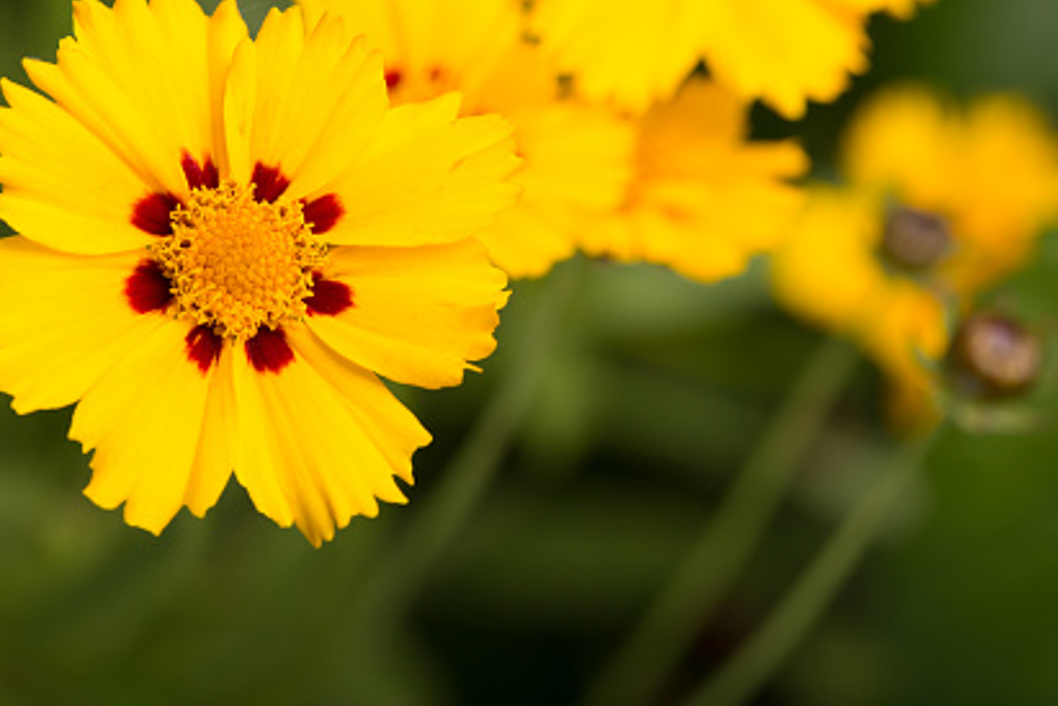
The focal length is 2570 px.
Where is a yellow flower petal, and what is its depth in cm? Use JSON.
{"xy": [34, 320], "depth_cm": 20.9}
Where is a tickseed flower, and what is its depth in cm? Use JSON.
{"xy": [230, 261], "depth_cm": 21.5}
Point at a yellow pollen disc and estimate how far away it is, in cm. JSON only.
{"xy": [238, 261], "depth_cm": 21.5}
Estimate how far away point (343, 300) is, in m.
0.220
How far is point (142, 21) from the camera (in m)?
0.208
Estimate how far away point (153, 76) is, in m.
0.209
